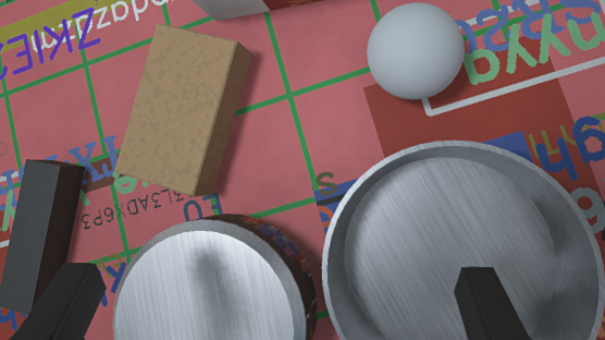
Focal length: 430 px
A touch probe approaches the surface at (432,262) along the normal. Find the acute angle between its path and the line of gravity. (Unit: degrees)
around 0°
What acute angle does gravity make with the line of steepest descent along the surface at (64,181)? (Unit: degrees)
around 0°
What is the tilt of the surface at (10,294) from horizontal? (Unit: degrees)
around 0°
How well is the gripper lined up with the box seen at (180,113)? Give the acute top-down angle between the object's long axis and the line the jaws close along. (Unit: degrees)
around 75°
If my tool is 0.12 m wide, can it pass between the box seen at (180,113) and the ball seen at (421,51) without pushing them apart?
no
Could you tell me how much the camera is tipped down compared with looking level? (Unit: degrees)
around 78°
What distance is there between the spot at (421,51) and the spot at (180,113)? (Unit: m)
around 0.11 m
